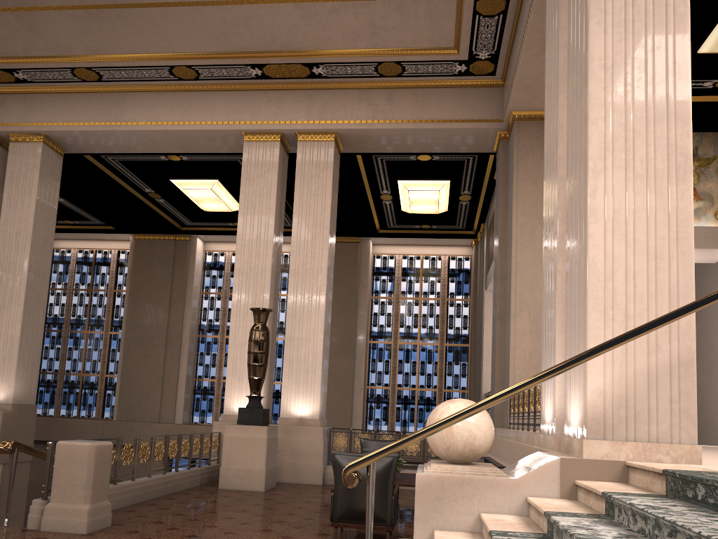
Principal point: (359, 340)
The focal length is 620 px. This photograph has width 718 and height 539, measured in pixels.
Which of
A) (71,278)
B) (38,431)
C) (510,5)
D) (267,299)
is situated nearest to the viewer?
(510,5)

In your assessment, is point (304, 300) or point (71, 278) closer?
point (304, 300)

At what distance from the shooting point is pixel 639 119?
433cm

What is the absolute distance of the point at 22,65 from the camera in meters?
11.3

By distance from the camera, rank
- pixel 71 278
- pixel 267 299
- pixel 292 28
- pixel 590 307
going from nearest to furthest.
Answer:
pixel 590 307, pixel 292 28, pixel 267 299, pixel 71 278

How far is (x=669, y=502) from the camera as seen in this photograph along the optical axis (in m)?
3.03

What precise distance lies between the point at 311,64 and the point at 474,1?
3099mm

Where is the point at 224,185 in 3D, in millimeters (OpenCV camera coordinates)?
(-3228, -3720, 14853)

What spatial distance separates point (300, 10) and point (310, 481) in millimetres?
7488

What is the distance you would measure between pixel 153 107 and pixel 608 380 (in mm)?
10528

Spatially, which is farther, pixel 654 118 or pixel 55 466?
pixel 55 466

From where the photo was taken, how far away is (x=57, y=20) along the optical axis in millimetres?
10035

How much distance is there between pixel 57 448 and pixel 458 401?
377 centimetres

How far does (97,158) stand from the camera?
13565 mm

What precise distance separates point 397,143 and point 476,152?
1.57m

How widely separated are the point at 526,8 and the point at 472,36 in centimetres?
159

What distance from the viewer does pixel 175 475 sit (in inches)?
339

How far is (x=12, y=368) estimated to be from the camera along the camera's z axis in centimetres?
1157

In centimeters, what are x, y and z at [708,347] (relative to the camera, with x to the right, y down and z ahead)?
(863, 18, 1526)

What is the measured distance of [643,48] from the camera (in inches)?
173

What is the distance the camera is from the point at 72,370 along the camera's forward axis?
19275mm

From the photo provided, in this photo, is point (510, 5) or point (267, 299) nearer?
point (510, 5)

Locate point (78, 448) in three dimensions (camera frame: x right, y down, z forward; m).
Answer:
(-2.59, 0.99, 5.69)
